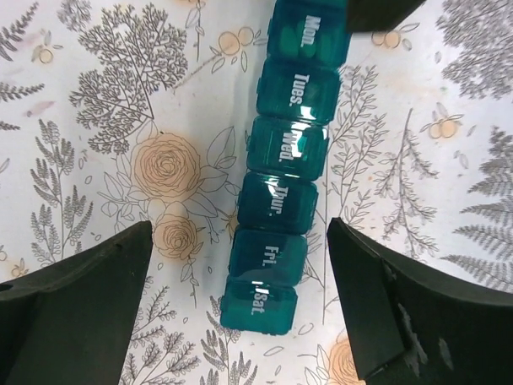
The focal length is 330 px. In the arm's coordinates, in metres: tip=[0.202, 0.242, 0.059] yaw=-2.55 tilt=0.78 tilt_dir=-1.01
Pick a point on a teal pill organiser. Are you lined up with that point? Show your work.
Teal pill organiser: pixel (294, 91)
Spot straight below the gripper: (239, 219)
Error right in the picture ~ 0.028 m
Error up in the picture ~ 0.065 m
Picture right, in the arm's axes = (cos(yaw), sin(yaw)) = (cos(-2.55), sin(-2.55)) = (-0.830, -0.558)
Picture up, in the arm's axes = (-sin(yaw), cos(yaw)) = (0.558, -0.830)
Move = error right * picture right + error up * picture up = 0.028 * (-0.830, -0.558) + 0.065 * (0.558, -0.830) = (0.013, -0.070) m
Target = tip + move = (0.202, 0.242) + (0.013, -0.070) = (0.215, 0.172) m
Distance to move = sqrt(0.013**2 + (-0.070)**2) = 0.071 m
Lined up (within 0.02 m)? 0.071 >= 0.02, so no
